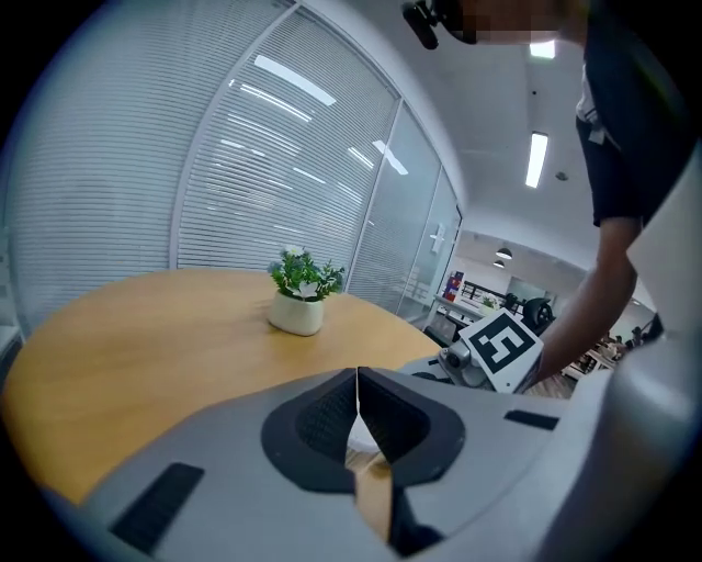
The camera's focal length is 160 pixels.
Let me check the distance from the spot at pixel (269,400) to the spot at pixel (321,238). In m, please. Straight line: 1.026 m.
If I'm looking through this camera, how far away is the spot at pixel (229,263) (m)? About 0.694 m.
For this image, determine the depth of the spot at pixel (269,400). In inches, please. 2.4 in.
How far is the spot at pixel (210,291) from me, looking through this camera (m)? 0.405 m or so.
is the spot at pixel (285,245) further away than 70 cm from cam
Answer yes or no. yes
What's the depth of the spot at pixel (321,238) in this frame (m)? Looks like 1.017 m.
